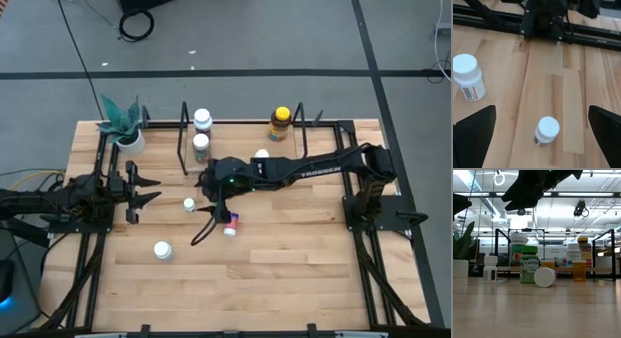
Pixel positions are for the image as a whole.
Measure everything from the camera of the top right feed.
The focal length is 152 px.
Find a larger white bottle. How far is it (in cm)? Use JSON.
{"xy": [468, 77], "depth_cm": 25.4}
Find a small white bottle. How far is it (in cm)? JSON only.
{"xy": [546, 130], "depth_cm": 22.8}
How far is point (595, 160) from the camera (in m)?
0.27
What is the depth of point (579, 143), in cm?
28.8
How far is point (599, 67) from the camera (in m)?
0.41
